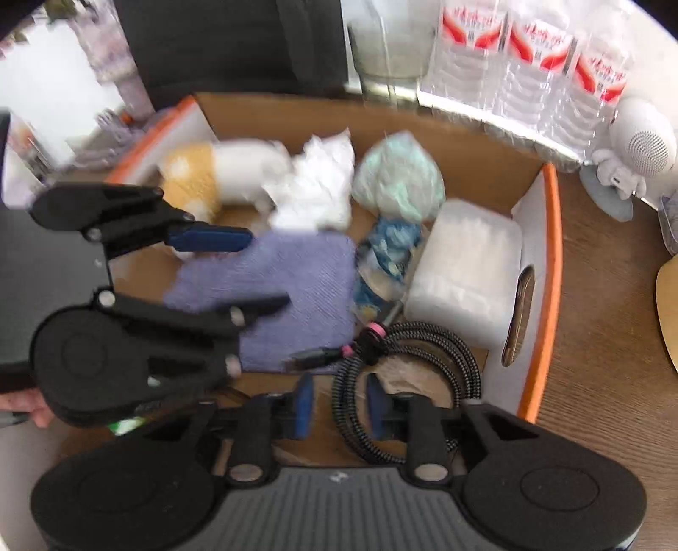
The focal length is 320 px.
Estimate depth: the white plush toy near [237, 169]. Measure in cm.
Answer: Close to 22.5 centimeters.
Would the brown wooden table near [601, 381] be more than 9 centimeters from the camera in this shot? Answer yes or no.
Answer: Yes
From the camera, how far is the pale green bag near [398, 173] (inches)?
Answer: About 7.8 inches.
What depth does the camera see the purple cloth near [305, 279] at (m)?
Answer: Somewhere near 0.219 meters.
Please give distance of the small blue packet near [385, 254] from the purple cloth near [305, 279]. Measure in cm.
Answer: Estimated: 5.8 centimeters.
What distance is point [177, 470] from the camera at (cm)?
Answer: Its depth is about 5.2 centimeters.
